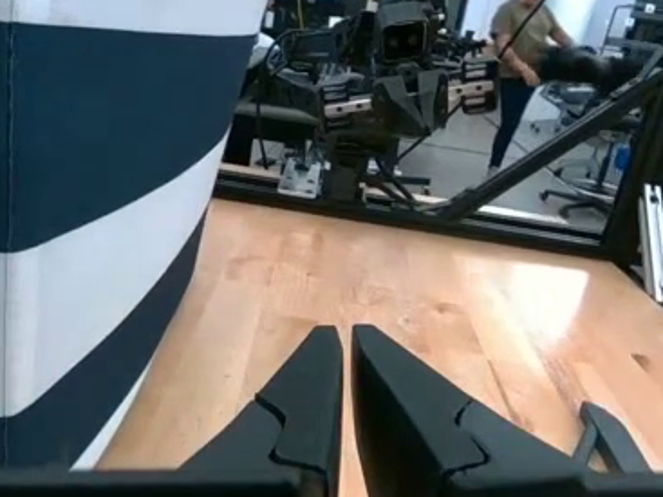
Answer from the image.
Give the range difference of pixel (362, 259) relative to pixel (127, 91). Tell me briefly.

Estimated 0.471 m.

Give the range difference of pixel (84, 291) relative to pixel (89, 123). Tell me briefly.

Estimated 0.033 m.

Give the range difference of pixel (448, 73) relative to pixel (42, 103). Tell me briefly.

Estimated 0.465 m.

In the actual world, pixel (84, 291) is how far from pixel (362, 259)? Tell me briefly.

Approximately 0.472 m.

How far does pixel (522, 373) lie from the point of view of this shot? Tell me briefly.

0.484 m.

